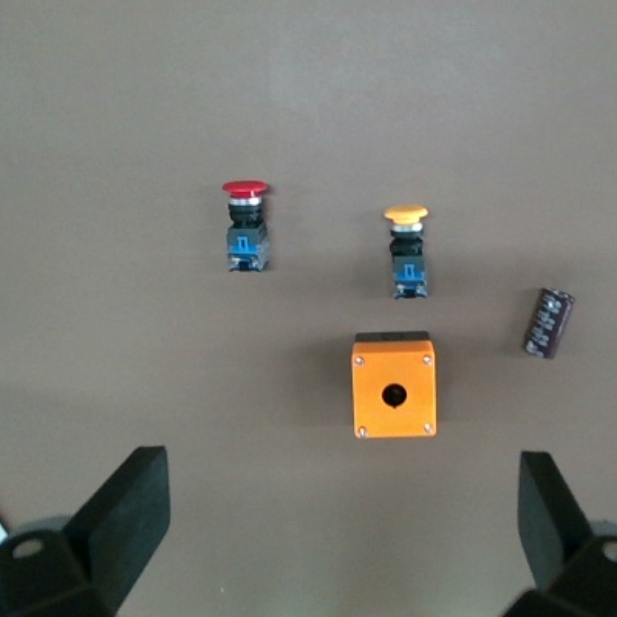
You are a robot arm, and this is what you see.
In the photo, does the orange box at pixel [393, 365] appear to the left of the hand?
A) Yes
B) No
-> B
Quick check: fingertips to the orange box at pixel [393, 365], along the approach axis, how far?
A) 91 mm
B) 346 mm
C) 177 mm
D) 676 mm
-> B
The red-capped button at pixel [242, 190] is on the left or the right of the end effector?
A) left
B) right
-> A
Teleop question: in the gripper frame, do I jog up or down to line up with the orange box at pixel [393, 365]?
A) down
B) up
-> A
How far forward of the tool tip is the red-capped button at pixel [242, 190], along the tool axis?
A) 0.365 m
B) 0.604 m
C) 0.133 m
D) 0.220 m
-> A
